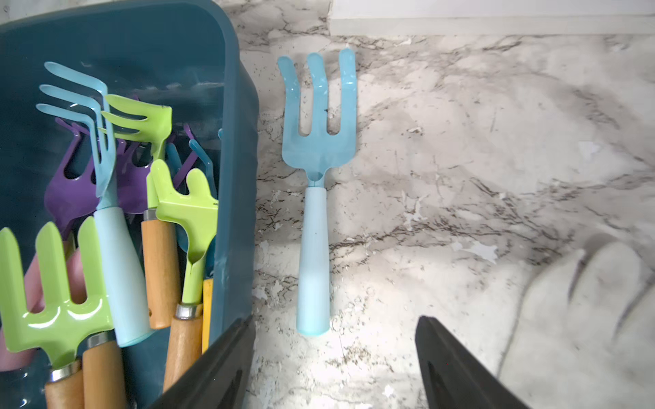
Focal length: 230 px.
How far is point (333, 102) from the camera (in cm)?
20.8
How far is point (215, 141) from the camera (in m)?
0.211
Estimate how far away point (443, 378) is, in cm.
7.6
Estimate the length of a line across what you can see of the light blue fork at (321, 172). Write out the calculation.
True size: about 19.8 cm
Edge pixels: (316, 53), (329, 328)
Size in pixels = sqrt((329 - 316)^2 + (328 - 53)^2) = 275 px
